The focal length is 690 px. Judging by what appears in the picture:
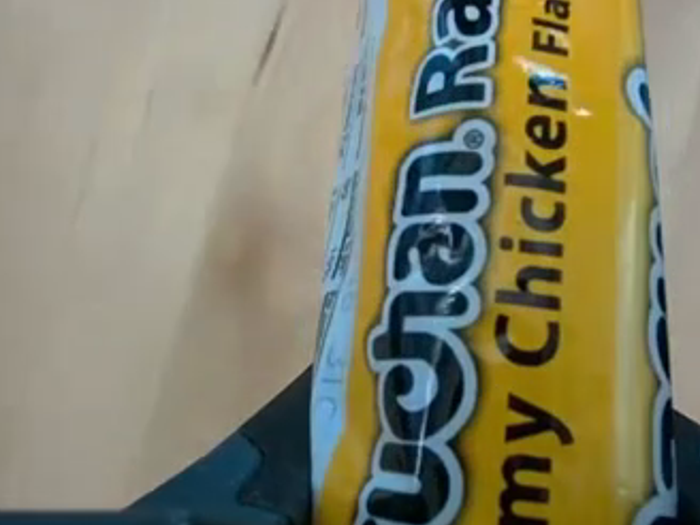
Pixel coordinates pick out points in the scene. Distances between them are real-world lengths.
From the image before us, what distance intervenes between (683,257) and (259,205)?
0.187m

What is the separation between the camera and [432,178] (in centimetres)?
6.7

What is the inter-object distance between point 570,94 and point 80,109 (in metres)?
0.235

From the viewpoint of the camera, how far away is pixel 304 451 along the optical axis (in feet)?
0.231

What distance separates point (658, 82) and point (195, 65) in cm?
19.9

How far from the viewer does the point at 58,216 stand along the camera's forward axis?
0.262m

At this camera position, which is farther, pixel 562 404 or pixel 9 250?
pixel 9 250

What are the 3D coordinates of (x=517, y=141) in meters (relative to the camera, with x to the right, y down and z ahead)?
(0.016, -0.012, 0.067)

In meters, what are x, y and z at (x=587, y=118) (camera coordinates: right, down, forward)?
(0.024, -0.014, 0.068)

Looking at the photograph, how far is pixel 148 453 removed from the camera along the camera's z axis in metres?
0.266

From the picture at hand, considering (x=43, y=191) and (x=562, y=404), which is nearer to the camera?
(x=562, y=404)

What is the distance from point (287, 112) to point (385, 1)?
0.203m

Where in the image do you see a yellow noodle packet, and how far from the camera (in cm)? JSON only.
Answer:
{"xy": [494, 265], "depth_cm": 6.3}

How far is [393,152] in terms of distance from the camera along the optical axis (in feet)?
0.231

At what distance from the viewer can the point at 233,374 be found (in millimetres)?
271

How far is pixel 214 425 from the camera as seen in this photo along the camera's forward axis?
270 mm

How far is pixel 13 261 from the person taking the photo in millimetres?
260
